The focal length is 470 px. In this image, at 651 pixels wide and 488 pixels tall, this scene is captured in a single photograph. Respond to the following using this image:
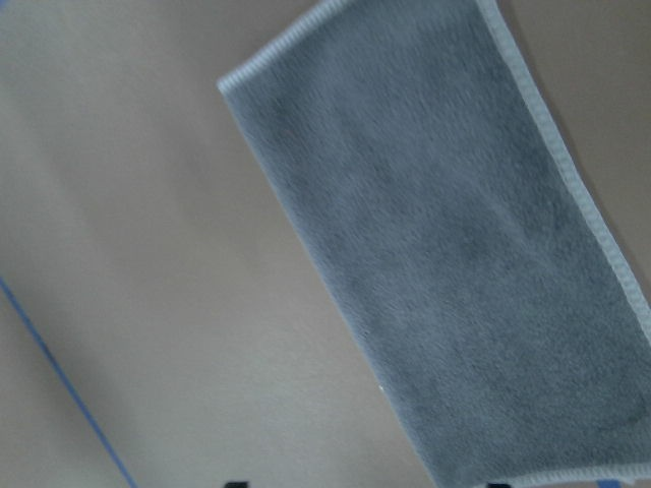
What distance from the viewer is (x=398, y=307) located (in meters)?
0.24

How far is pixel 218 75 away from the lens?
0.23 meters

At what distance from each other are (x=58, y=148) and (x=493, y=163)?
0.27 m

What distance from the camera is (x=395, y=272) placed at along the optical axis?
0.781 ft

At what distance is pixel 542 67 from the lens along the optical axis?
0.580 ft

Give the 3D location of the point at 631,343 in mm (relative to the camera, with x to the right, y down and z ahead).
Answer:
(133, 44, 204)

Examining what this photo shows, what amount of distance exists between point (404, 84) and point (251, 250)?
126 mm

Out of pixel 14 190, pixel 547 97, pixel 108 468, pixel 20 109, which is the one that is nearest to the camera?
pixel 547 97

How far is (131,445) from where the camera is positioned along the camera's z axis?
0.41 meters

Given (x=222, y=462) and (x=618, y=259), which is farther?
(x=222, y=462)

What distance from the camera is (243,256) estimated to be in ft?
0.91

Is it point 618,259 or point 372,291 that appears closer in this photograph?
point 618,259

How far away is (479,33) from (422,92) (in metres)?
0.03

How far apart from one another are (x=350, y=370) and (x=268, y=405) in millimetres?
75

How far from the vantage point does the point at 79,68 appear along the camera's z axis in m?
0.27

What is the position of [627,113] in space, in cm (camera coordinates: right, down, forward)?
(11.2, -4.8, 17.4)

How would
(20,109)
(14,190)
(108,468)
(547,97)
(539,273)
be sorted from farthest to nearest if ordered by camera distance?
(108,468)
(14,190)
(20,109)
(539,273)
(547,97)

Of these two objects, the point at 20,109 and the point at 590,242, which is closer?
the point at 590,242

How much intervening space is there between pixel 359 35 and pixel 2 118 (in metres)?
0.26

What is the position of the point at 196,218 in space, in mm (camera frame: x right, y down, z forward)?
(-77, -14, 280)

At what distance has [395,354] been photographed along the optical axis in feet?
0.84

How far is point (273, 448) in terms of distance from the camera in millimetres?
331

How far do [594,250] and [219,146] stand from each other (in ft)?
0.61
